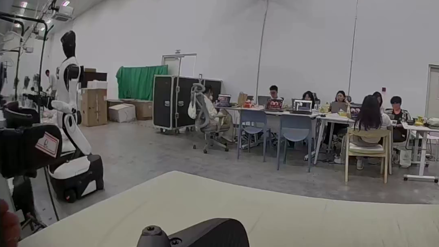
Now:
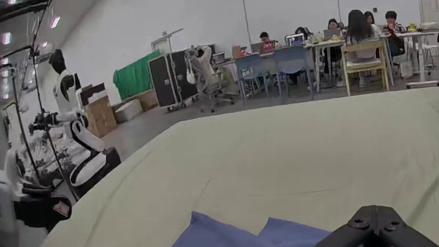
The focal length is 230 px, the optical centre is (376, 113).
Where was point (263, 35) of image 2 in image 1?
[272, 88]
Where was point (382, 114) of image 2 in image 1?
[393, 236]
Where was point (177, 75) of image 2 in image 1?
[178, 100]
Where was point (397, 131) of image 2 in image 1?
out of view
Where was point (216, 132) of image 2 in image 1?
[217, 208]
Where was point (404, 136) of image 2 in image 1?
out of view
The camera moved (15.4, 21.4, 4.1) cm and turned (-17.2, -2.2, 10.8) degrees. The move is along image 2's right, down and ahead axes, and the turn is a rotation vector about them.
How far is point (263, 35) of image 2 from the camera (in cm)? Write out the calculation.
In image 1: (272, 88)
Lens distortion: too large to triangulate
Estimated depth ~ 482.7 cm
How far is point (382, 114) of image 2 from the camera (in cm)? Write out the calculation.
In image 1: (393, 236)
Lens distortion: too large to triangulate
Estimated depth ~ 98.2 cm
